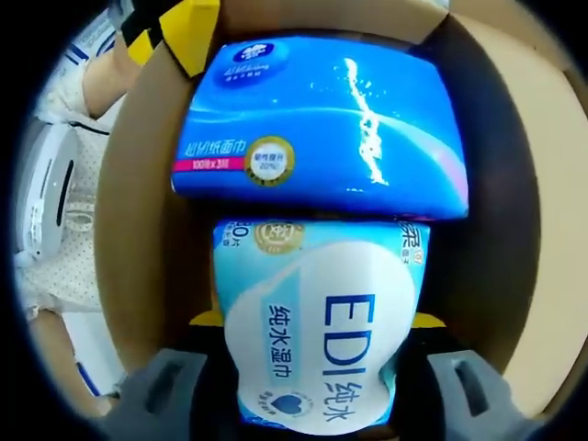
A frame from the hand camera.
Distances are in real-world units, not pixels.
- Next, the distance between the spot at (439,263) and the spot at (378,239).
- 57 mm
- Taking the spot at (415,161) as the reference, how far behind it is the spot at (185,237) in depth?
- 30 mm
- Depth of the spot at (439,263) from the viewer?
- 92 mm
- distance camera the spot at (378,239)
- 69 mm
